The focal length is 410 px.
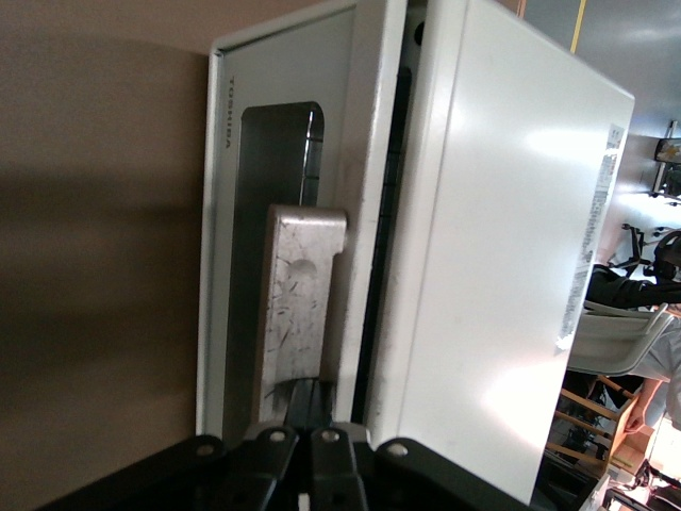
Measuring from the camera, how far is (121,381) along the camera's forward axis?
29.6 centimetres

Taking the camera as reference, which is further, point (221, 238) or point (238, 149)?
point (221, 238)

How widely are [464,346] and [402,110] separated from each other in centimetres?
10.8

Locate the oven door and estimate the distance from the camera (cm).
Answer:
(230, 234), 24.8 cm

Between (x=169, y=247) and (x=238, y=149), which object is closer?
(x=238, y=149)

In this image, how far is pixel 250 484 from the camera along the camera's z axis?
81mm

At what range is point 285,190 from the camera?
0.190 m

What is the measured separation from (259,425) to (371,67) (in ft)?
0.384

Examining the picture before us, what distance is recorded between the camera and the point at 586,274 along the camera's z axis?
274 mm

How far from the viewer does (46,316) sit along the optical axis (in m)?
0.255

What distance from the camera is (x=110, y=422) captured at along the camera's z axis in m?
0.298

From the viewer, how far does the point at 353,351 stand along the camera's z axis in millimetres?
151

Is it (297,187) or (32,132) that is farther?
(32,132)

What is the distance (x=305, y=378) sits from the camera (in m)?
0.148

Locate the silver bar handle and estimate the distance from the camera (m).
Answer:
[302,297], 0.140 m

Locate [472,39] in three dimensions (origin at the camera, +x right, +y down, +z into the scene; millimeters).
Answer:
(44, -75, 140)

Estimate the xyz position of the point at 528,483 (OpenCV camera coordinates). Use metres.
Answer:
(0.136, 0.170, 0.303)

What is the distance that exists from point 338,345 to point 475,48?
4.55 inches

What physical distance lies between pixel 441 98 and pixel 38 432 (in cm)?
31.8
